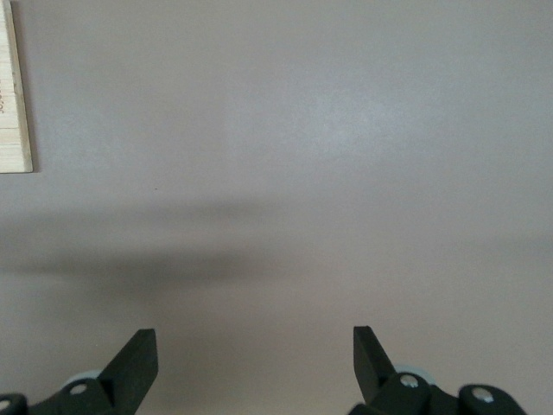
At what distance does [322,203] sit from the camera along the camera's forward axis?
50.6 centimetres

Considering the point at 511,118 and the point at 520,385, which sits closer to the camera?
the point at 511,118

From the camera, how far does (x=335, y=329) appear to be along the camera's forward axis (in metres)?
0.54

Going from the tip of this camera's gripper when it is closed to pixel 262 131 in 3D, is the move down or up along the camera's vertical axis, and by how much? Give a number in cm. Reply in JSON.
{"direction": "up", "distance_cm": 17.3}

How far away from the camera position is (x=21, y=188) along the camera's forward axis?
505 millimetres

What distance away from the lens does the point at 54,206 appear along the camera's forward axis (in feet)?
1.67

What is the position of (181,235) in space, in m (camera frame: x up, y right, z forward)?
(-0.041, -0.150, 0.515)

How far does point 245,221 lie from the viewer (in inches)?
20.10

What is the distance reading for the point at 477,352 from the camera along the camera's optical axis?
21.24 inches

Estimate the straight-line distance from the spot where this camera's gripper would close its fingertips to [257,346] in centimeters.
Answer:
41.2

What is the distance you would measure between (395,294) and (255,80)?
15.32 inches

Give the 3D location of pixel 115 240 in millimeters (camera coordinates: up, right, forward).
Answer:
(-50, -253, 516)

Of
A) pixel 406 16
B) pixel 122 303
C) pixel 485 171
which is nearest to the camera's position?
pixel 406 16

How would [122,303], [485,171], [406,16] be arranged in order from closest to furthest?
[406,16], [485,171], [122,303]

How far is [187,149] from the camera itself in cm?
49.5

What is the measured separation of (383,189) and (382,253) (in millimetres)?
99

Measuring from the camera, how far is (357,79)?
47.9 centimetres

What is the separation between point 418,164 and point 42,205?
22.60 inches

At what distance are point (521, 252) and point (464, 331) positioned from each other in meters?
0.15

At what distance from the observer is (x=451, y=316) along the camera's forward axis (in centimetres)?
53.1

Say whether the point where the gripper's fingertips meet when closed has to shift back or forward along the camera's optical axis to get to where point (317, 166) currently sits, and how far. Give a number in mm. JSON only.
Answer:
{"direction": "forward", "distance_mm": 334}

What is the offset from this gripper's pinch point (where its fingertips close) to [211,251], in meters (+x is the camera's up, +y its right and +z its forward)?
(-0.006, -0.093, 0.354)

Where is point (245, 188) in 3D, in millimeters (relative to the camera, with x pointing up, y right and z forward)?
(30, -49, 503)

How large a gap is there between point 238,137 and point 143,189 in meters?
0.16

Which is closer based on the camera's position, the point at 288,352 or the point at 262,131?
the point at 262,131

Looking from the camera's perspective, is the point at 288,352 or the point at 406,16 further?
the point at 288,352

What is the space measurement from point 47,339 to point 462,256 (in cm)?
68.0
